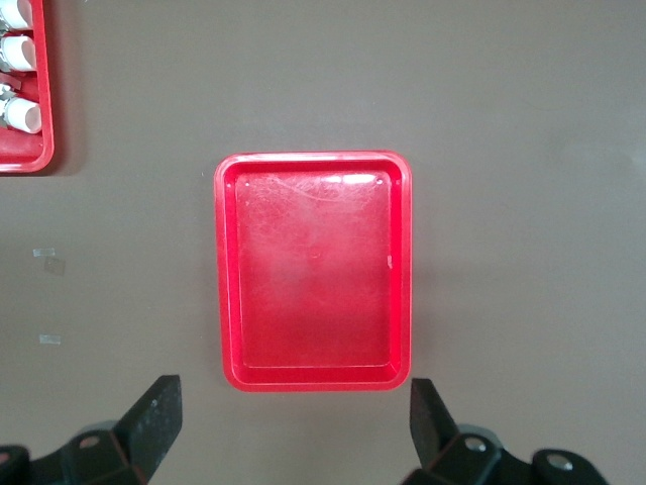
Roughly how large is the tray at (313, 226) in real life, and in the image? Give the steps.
Real size ~ 33.3 cm
Edges: (312, 153), (317, 390)
Size in the image = sqrt((317 - 312)**2 + (390 - 153)**2) = 237 px
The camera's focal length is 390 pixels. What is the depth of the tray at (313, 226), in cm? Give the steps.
Distance = focal length * real size / size in the image = 390 * 33.3 / 237 = 54.8 cm
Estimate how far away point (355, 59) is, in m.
0.533
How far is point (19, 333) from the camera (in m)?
0.582
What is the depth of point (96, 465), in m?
0.096
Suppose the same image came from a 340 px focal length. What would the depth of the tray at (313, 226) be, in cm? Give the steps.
Distance = focal length * real size / size in the image = 340 * 33.3 / 237 = 47.8 cm
